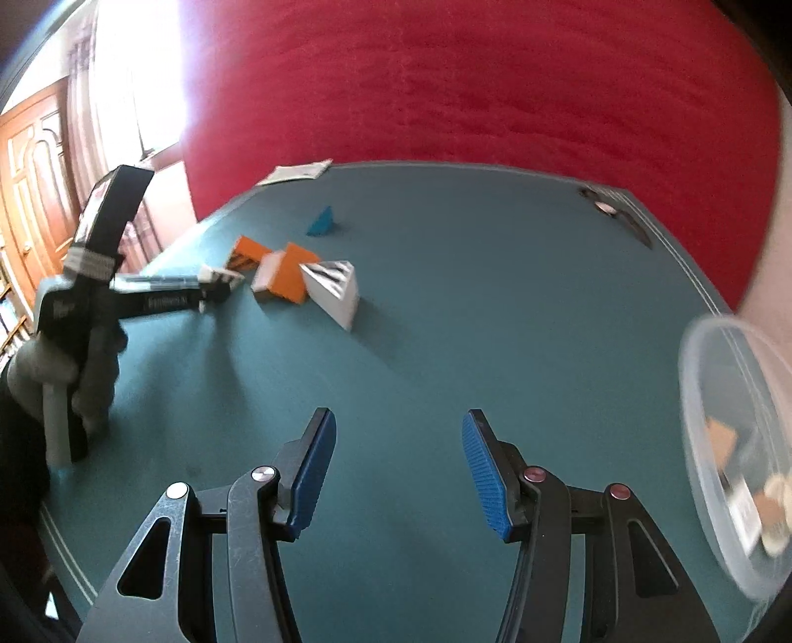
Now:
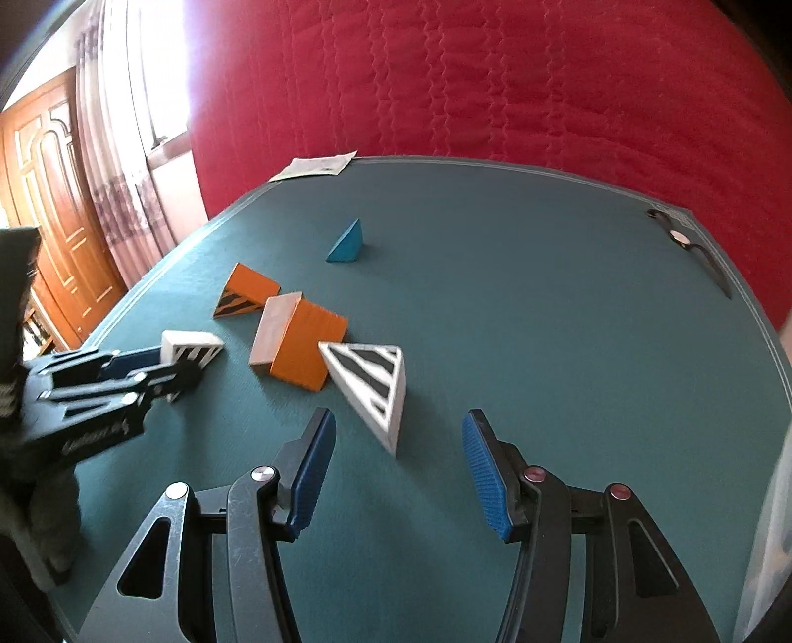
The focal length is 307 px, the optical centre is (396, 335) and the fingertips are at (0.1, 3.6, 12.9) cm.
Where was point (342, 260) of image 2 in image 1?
[317, 233]
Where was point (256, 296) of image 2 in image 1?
[254, 255]
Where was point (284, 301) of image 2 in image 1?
[276, 254]
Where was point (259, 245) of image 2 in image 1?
[252, 228]
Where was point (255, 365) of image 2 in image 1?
[258, 293]
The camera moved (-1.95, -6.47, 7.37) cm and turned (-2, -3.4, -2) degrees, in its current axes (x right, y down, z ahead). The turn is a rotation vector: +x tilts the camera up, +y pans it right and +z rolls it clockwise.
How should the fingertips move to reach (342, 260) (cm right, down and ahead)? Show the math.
Match in image 1: (317, 233)
Lens distortion: too large to triangulate
Depth by eye ≈ 24.5 cm
Right of the camera ≈ -4.5 cm
Down from the camera ≈ -6.2 cm
From the fingertips = (right, down, depth) − fingertips = (-4.5, -6.2, 24.5) − (0.1, 3.6, 12.9) = (-4.6, -9.8, 11.6) cm
Would closing now pinch that exact spot? no
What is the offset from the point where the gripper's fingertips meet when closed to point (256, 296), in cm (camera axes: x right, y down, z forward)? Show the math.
Match in image 1: (254, 255)
Lens distortion: too large to triangulate
Depth by eye ≈ 20.7 cm
Right of the camera ≈ -10.3 cm
Down from the camera ≈ -2.9 cm
From the fingertips = (right, down, depth) − fingertips = (-10.3, -2.9, 20.7) − (0.1, 3.6, 12.9) = (-10.4, -6.5, 7.8) cm
Would closing now pinch that exact spot? no
